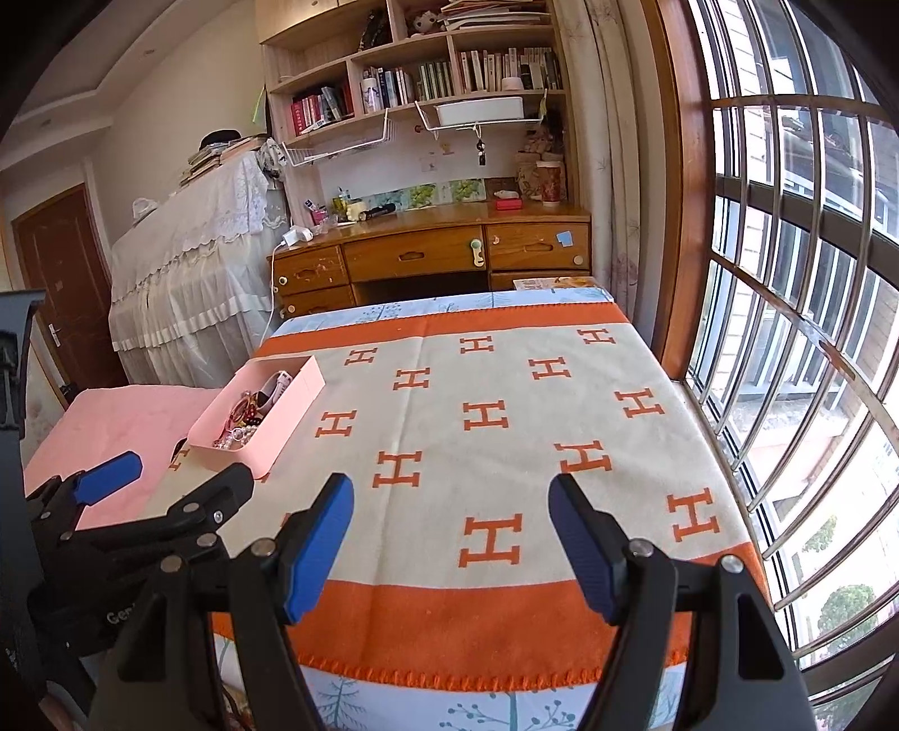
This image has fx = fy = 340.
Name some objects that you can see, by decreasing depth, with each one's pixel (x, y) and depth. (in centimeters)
white wire basket: [296, 157]; 112.8 cm
wooden desk: [461, 248]; 104.4 cm
orange and white blanket: [451, 432]; 35.3 cm
pink storage box: [260, 453]; 32.7 cm

